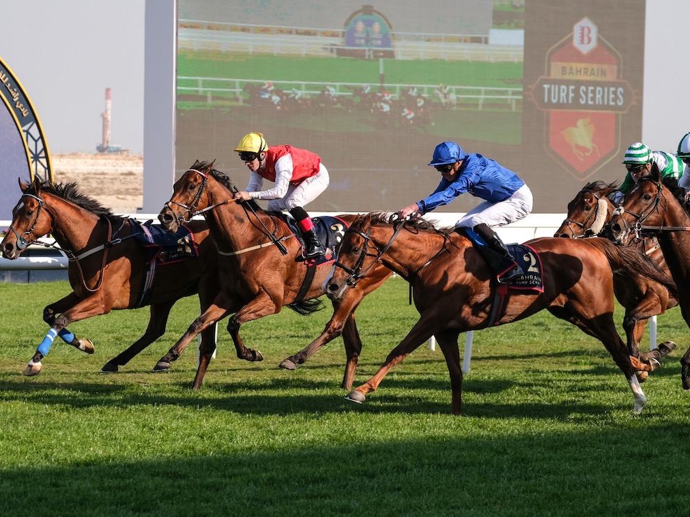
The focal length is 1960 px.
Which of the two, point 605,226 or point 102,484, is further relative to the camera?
point 605,226

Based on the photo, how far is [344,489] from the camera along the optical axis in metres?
8.32

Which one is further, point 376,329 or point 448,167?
point 376,329

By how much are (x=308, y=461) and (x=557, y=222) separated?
17142mm

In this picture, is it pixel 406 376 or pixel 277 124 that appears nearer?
pixel 406 376

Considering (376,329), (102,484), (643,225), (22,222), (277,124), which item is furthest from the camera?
(277,124)

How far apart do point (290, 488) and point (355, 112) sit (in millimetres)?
37543

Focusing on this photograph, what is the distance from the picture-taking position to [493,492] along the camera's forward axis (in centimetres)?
822

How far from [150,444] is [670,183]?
350cm

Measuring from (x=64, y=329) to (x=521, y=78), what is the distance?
36.2m

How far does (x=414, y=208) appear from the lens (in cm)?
1158

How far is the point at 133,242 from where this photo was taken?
45.4 ft

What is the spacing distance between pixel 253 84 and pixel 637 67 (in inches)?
439

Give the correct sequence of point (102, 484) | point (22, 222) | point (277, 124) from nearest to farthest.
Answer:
point (102, 484) → point (22, 222) → point (277, 124)

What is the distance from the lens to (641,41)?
50.6 meters

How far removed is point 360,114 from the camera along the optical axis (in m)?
45.8

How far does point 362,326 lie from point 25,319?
361 cm

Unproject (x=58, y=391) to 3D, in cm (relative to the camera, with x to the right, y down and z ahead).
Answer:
(-193, 89, 1319)

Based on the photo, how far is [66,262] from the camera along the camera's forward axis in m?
14.3

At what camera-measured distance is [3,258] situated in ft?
43.7

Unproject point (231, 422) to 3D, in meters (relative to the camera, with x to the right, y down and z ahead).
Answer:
(-0.64, 0.93, 11.07)

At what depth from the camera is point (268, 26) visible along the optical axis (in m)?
45.5

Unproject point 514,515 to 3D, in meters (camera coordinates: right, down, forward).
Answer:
(0.65, 0.99, 7.60)
